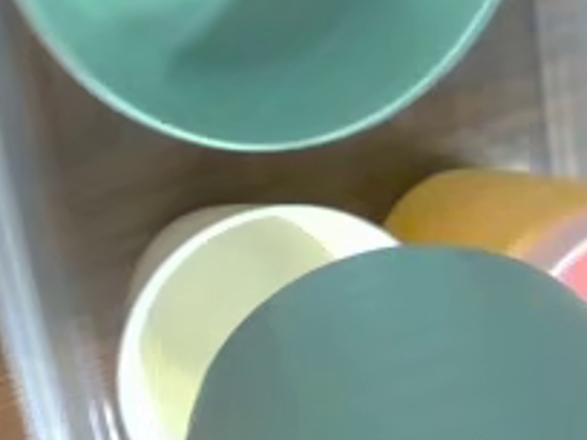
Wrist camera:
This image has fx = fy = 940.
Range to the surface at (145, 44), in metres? around 0.249 metres
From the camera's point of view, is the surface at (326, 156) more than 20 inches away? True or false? false
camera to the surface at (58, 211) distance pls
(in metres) around 0.278 metres
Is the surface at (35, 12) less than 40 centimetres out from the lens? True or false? true
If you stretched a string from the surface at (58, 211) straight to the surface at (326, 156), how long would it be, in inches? around 3.3 inches
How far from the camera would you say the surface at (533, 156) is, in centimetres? around 31.2 centimetres
